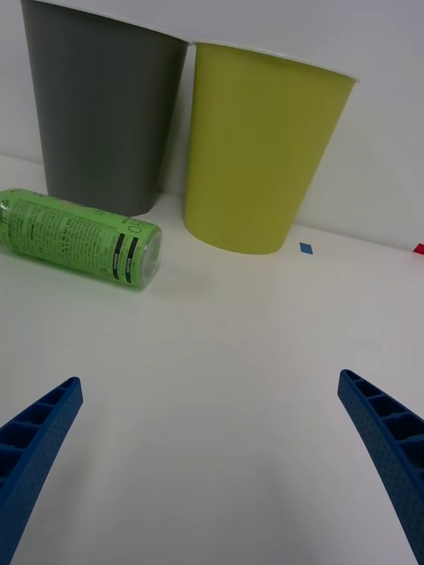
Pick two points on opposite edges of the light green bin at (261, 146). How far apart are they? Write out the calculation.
Actual span: about 22.6 cm
Edge pixels: (229, 249), (277, 58)
Span in pixels = sqrt((277 - 229)^2 + (249 - 58)^2) = 197 px
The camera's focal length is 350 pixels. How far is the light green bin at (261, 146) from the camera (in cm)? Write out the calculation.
Distance from the camera = focal length * actual span / span in pixels = 350 * 22.6 / 197 = 40.2 cm
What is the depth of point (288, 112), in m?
0.369
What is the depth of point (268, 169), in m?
0.408
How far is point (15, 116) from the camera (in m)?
0.581
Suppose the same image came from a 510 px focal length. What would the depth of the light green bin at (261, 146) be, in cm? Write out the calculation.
Distance from the camera = focal length * actual span / span in pixels = 510 * 22.6 / 197 = 58.5 cm
